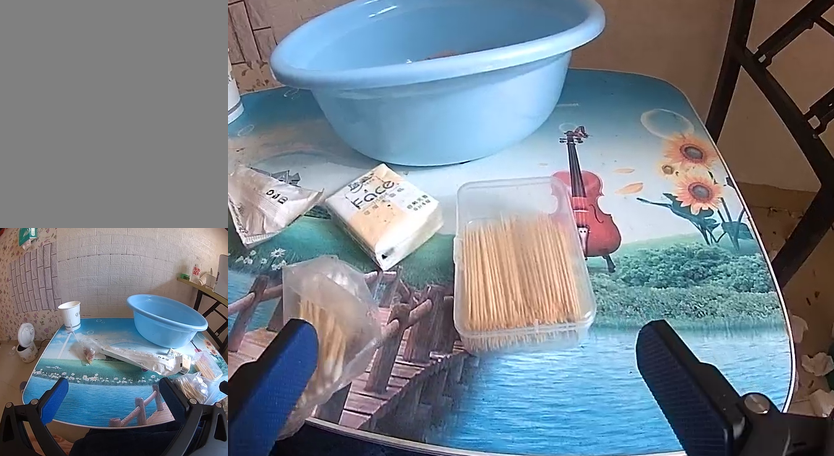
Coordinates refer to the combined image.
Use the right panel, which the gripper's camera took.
In this image, the depth of the tissue pack at 386,213 is roughly 207 millimetres.
The true width of the tissue pack at 386,213 is 47 millimetres.
Looking at the light blue basin at 439,64 and the long crumpled wrapper at 261,204, the one further back is the long crumpled wrapper.
The 3D distance between the light blue basin at 439,64 and the tissue pack at 386,213 comes to 86 millimetres.
